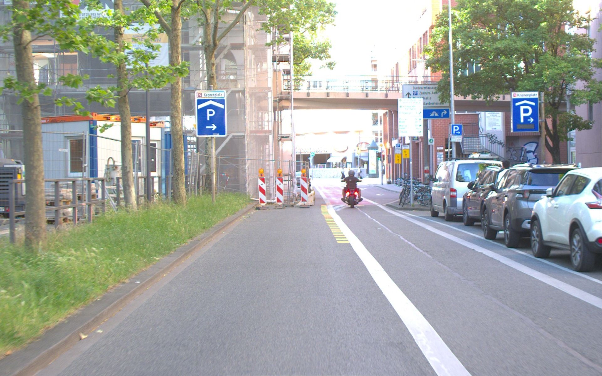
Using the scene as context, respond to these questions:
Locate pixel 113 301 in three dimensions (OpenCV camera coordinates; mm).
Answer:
(-2028, 1281, 11764)

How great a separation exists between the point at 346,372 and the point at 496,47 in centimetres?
3474

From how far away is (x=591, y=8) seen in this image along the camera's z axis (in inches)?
1998

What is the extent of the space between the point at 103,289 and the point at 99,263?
2.17ft

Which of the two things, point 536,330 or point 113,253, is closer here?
point 536,330

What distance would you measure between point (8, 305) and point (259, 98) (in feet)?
131

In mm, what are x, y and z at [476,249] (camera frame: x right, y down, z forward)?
(3455, 1265, 20874)

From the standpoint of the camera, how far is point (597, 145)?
50109 mm

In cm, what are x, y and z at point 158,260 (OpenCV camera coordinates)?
(-211, 113, 1609)

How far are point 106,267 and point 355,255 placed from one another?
758cm

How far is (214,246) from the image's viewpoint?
2160 cm

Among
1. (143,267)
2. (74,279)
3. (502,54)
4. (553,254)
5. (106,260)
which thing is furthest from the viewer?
(502,54)

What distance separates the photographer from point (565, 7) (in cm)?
4121

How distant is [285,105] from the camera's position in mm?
57684

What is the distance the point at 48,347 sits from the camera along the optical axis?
878cm

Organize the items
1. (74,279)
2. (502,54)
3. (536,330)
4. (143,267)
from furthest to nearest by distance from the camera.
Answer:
(502,54) > (143,267) > (74,279) > (536,330)

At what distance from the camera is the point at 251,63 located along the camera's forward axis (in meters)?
54.9

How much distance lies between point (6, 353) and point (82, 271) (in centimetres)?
342

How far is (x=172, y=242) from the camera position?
18231 millimetres

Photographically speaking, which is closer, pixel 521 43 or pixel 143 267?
pixel 143 267

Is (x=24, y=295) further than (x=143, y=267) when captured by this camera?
No

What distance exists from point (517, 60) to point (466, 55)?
2380mm

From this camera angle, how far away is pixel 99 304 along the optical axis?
11524mm
